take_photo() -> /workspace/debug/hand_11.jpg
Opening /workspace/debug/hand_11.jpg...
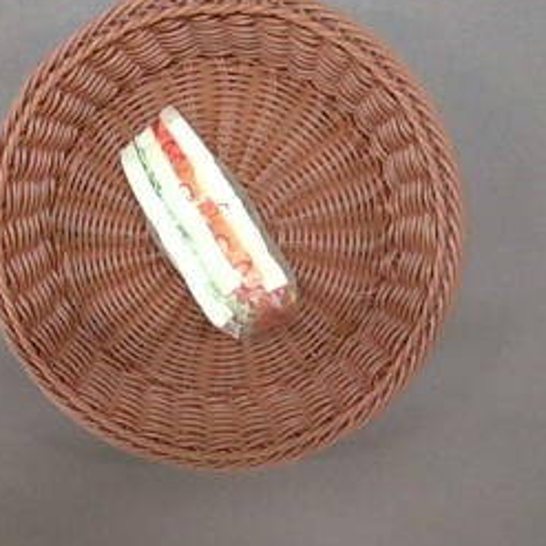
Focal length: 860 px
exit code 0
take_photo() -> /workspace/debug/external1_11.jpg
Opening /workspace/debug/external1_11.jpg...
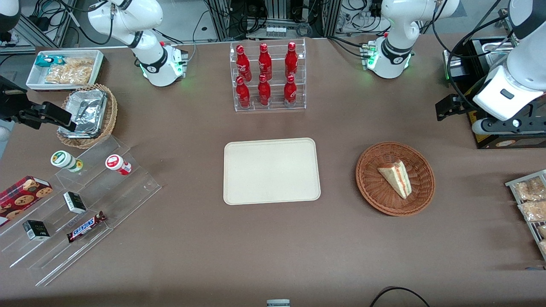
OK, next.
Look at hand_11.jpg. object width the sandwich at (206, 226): 5.0 cm
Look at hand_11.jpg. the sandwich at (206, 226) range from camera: 47.3 cm
